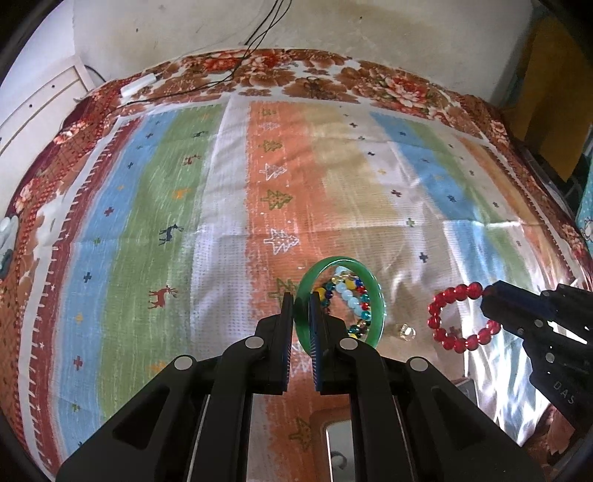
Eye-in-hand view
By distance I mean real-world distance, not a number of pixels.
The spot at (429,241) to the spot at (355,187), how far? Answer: around 14.2 cm
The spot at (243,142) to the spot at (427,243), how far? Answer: around 35.3 cm
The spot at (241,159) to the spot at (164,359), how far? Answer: around 31.4 cm
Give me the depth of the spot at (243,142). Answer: around 37.7 cm
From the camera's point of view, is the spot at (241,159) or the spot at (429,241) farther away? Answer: the spot at (241,159)
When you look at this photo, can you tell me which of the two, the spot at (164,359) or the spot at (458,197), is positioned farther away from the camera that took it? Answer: the spot at (458,197)
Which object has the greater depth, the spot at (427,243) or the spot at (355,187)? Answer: the spot at (355,187)
